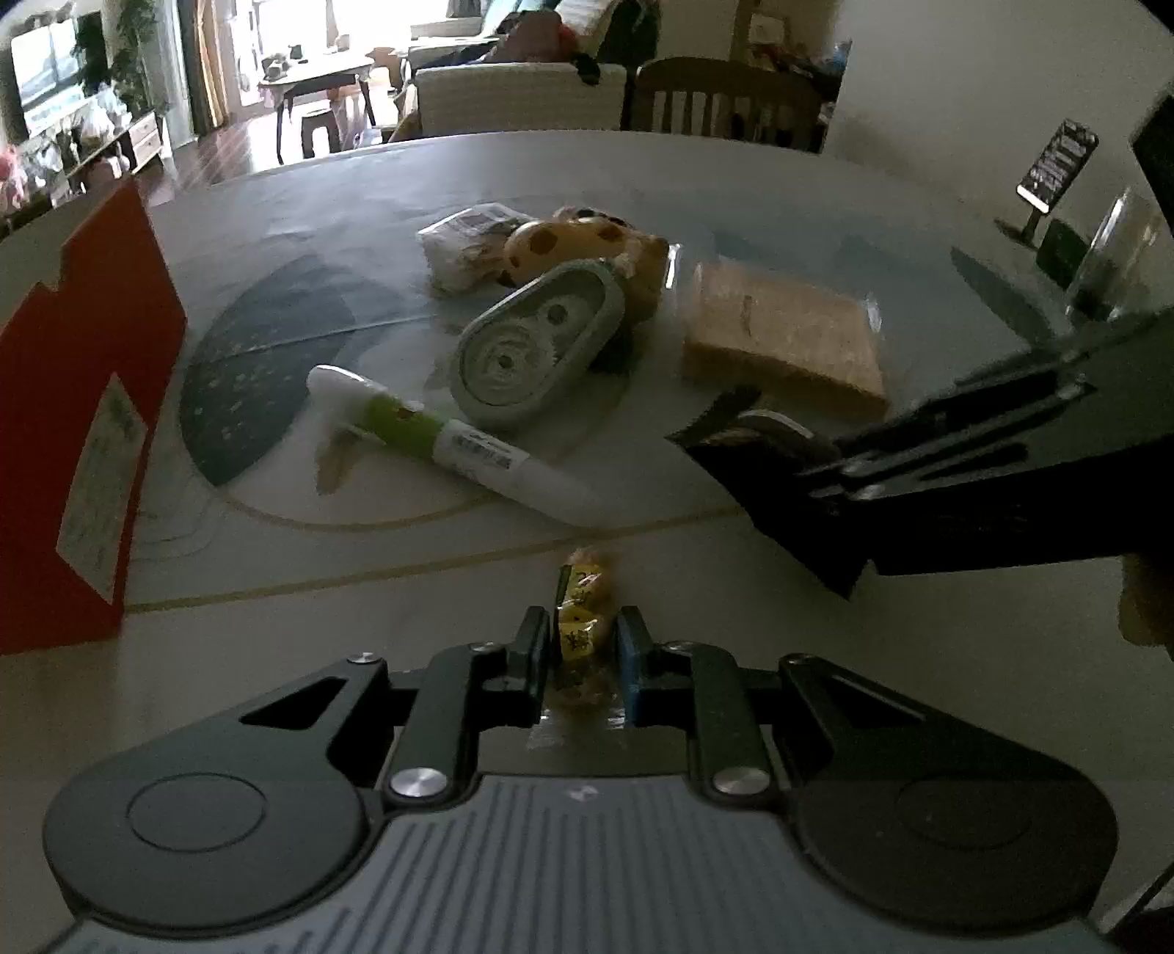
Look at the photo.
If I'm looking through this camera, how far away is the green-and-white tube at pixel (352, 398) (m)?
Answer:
0.195 metres.
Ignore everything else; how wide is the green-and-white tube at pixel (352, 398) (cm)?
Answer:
1.7 centimetres.
